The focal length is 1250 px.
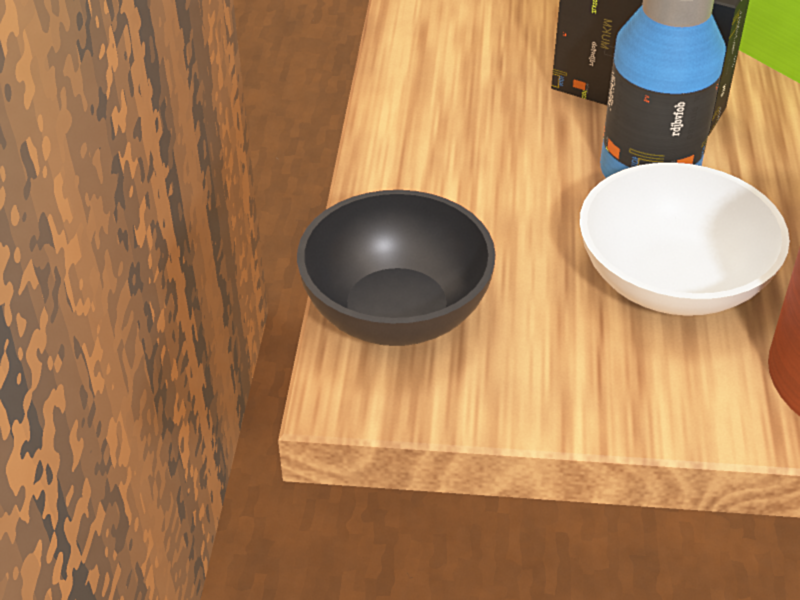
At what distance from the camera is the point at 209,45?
109.2 centimetres

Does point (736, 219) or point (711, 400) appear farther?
point (736, 219)

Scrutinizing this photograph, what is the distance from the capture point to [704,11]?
1.750ft

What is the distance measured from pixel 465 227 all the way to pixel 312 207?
1080mm

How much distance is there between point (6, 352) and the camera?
669 mm

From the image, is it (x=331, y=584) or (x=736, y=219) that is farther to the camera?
(x=331, y=584)

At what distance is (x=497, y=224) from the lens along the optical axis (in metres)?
0.577

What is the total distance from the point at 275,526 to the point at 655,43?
32.28 inches

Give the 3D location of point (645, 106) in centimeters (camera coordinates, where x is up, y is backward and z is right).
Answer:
(8.6, -55.7, 11.0)

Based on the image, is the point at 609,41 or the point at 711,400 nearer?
the point at 711,400

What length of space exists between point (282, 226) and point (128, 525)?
70.3 centimetres

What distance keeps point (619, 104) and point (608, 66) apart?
0.215 feet

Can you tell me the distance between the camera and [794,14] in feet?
2.097

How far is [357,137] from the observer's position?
62.6 centimetres

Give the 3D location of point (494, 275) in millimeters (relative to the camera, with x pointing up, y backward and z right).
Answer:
(11, -553, 42)

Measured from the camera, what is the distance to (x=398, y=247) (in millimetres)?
552

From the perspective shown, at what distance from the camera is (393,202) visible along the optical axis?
1.789ft
